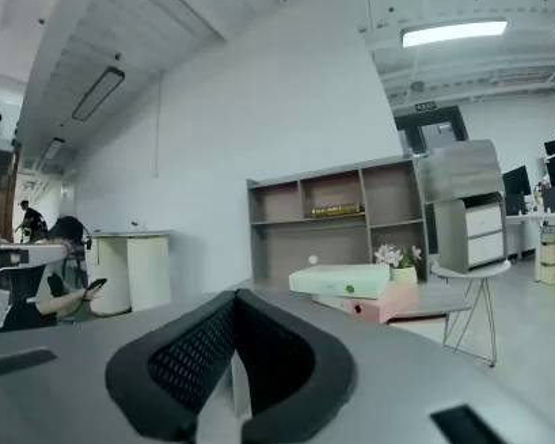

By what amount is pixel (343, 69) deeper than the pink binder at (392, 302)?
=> 46.8 cm
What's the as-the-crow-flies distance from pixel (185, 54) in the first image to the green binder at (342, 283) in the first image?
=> 245.4 cm
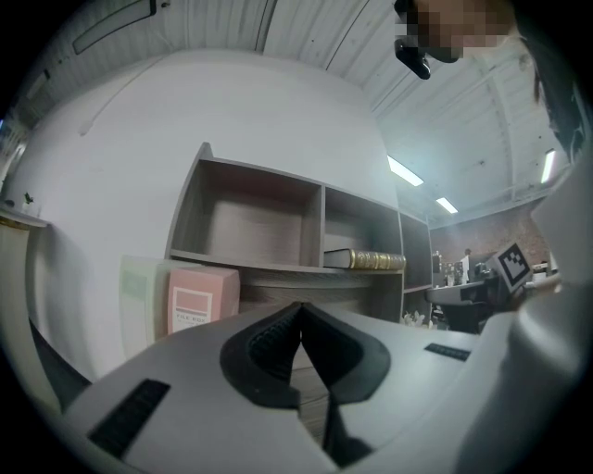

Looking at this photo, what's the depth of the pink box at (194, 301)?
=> 11.0 cm
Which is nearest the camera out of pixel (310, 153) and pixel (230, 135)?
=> pixel (230, 135)
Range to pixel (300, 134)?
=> 53.1 cm
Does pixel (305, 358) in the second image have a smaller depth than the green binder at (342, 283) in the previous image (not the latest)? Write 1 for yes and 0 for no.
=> 1
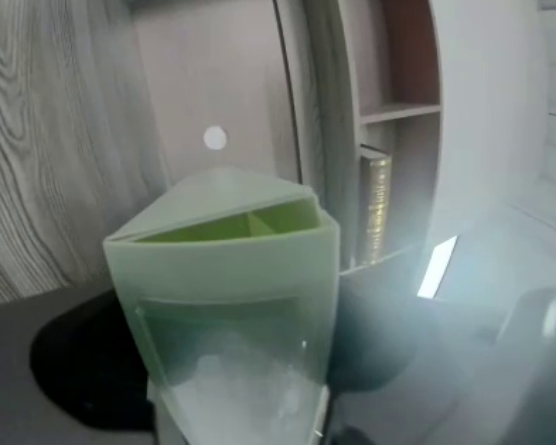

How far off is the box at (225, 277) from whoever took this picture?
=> 7.0 cm
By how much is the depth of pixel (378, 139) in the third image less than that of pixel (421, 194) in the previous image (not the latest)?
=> 219.4 cm
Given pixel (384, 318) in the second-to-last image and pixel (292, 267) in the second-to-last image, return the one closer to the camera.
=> pixel (292, 267) in the second-to-last image
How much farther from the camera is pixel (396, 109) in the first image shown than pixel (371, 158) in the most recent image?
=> 255.5 cm
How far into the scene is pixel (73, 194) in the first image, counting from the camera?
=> 275.4 cm
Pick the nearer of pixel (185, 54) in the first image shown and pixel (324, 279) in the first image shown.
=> pixel (324, 279) in the first image shown
